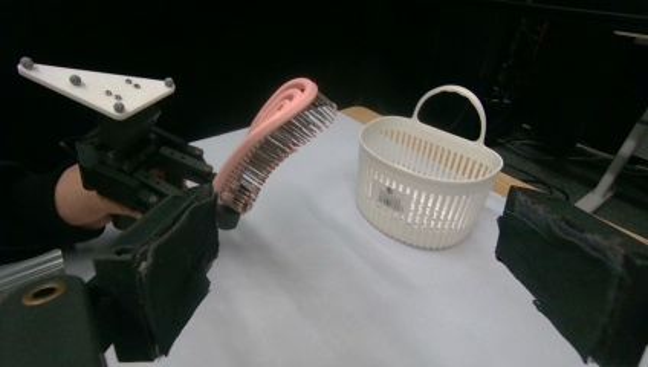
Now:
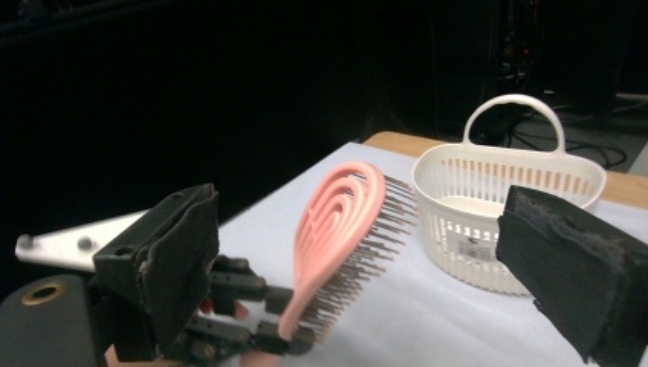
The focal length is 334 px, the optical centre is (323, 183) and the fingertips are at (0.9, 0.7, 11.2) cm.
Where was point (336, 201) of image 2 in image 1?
[282, 103]
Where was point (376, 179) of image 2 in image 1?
[309, 86]
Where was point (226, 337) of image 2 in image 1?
[170, 191]
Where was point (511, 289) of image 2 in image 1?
[410, 240]
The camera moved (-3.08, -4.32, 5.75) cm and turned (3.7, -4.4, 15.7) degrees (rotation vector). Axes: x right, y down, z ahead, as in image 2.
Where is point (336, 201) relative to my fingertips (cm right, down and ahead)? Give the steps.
Same point in image 1: (282, 103)
Lens distortion: small
Without the rotation = (282, 103) rotated by (-3.7, 4.4, -15.7) degrees = (291, 136)
Disparity in y = 136 - 201 = -65 px
Pixels from centre = 136 - 183 = -47 px
Depth = (focal length × move down - pixels from centre × move ahead) / disparity = (334 × (-4.32) - (-47) × 5.75) / (-65) = (-1442.88 - (-270.25)) / (-65) = -1172.63 / (-65) = 18.0 cm
Right of the camera = (x - centre x) × depth / focal length = (336 - 323) × 18.0 / 334 = 0.7 cm
Down from the camera = (y - centre y) × depth / focal length = (201 - 183) × 18.0 / 334 = 1.0 cm
Offset = (right, down, depth) - fingertips = (0.7, 1.0, 18.0) - (0.9, 0.7, 11.2) = (-0.2, 0.3, 6.8) cm
Between the fingers? no
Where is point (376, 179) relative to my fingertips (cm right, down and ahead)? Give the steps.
Same point in image 1: (309, 86)
Lens distortion: small
Without the rotation = (309, 86) rotated by (-3.7, 4.4, -15.7) degrees = (312, 113)
Disparity in y = 113 - 179 = -66 px
Pixels from centre = 113 - 183 = -70 px
Depth = (focal length × move down - pixels from centre × move ahead) / disparity = (334 × (-4.32) - (-70) × 5.75) / (-66) = (-1442.88 - (-402.5)) / (-66) = -1040.38 / (-66) = 15.8 cm
Right of the camera = (x - centre x) × depth / focal length = (376 - 323) × 15.8 / 334 = 2.5 cm
Down from the camera = (y - centre y) × depth / focal length = (179 - 183) × 15.8 / 334 = -0.2 cm
Offset = (right, down, depth) - fingertips = (2.5, -0.2, 15.8) - (0.9, 0.7, 11.2) = (1.6, -0.9, 4.6) cm
Between the fingers? no
